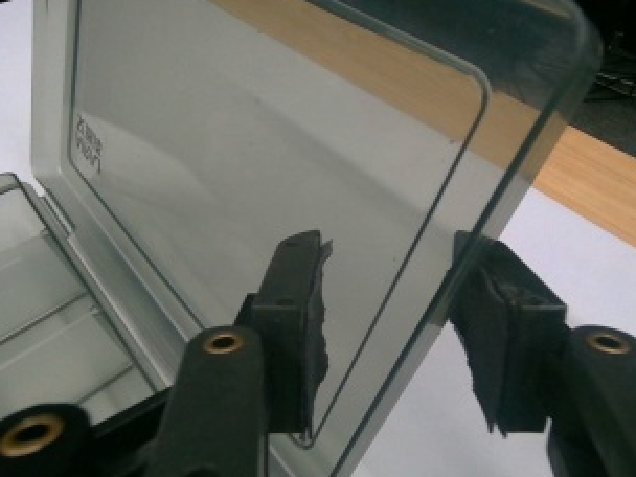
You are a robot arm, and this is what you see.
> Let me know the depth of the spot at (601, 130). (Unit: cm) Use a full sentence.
The spot at (601, 130) has a depth from the camera of 138cm.
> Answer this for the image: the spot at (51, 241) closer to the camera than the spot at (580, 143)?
Yep.
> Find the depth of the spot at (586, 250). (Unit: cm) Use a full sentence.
From where the picture was taken, the spot at (586, 250) is about 22cm away.
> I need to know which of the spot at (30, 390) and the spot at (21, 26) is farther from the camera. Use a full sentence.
As for the spot at (30, 390) and the spot at (21, 26), the farther away is the spot at (21, 26).
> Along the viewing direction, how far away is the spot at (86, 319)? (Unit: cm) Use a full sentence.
Relative to the camera, the spot at (86, 319) sits at a depth of 16cm.
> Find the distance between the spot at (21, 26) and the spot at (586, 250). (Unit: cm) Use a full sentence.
The spot at (586, 250) lies at a distance from the spot at (21, 26) of about 46cm.
